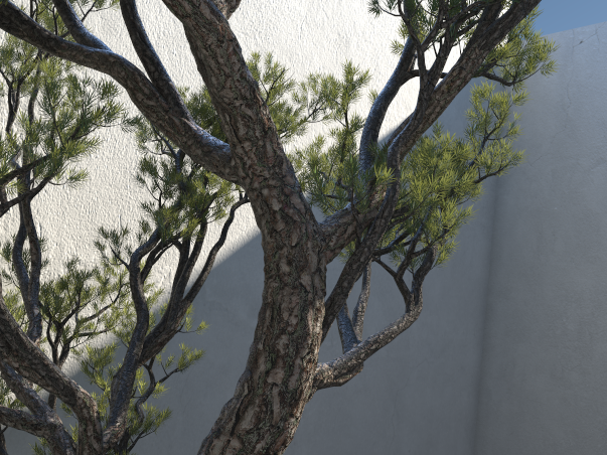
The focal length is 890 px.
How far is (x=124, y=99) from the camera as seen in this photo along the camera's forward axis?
343 cm

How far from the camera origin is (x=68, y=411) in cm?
255

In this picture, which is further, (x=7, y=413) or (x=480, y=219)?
(x=480, y=219)

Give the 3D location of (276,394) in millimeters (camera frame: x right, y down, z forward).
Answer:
(-48, 296, 1567)

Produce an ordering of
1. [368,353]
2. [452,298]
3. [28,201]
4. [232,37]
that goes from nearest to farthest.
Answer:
[232,37] < [368,353] < [28,201] < [452,298]

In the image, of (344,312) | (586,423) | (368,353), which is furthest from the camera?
(586,423)

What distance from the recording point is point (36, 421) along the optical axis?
2.04 meters

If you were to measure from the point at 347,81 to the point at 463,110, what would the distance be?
244 centimetres

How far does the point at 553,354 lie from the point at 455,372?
0.52m

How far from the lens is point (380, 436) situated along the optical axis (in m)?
4.26

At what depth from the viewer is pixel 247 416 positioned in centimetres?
156

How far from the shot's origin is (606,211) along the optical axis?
437 centimetres

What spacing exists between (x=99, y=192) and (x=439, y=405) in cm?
217

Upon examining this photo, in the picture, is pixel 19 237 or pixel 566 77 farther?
pixel 566 77

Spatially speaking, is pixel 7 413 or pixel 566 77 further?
pixel 566 77

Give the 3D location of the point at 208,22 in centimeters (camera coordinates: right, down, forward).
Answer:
(-16, -34, 153)

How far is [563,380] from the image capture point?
14.4ft

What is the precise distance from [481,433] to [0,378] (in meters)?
2.80

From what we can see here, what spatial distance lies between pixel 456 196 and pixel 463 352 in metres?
2.56

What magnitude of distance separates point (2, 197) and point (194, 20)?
544 millimetres

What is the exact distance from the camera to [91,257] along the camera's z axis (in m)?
3.31

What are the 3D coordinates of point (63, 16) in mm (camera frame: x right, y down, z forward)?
(-530, -465, 2027)

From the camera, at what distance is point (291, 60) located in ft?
13.0
